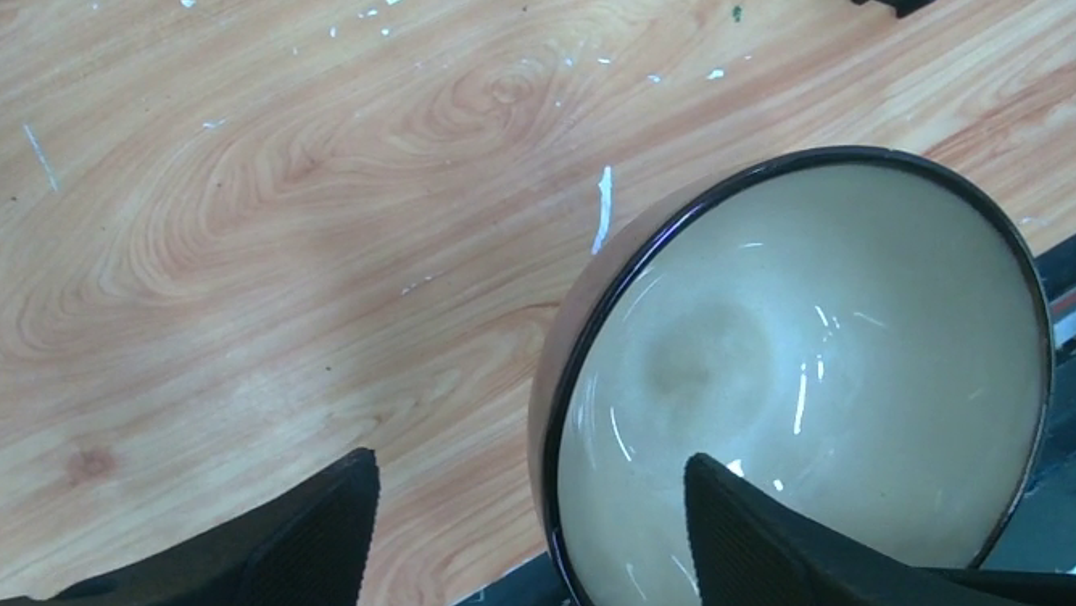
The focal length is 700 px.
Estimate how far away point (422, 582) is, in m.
0.272
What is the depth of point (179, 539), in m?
0.251
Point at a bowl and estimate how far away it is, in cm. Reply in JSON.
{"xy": [801, 334], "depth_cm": 19.8}
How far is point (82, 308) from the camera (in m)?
0.235
